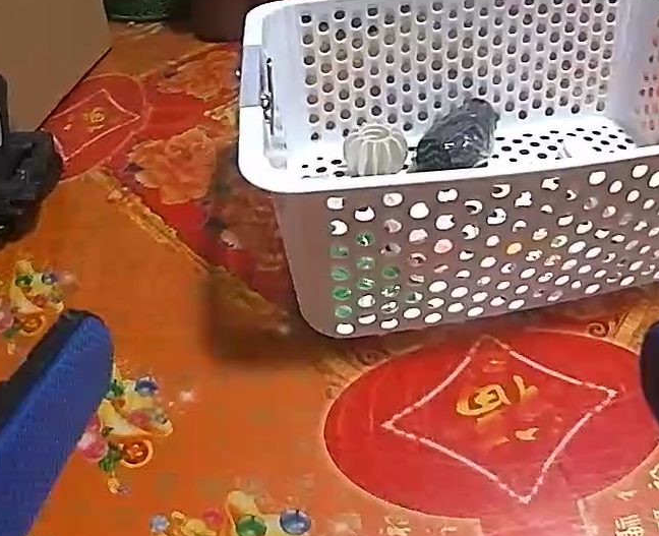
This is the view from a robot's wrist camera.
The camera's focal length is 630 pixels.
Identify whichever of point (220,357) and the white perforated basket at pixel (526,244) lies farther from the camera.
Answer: point (220,357)
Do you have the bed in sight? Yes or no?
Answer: no
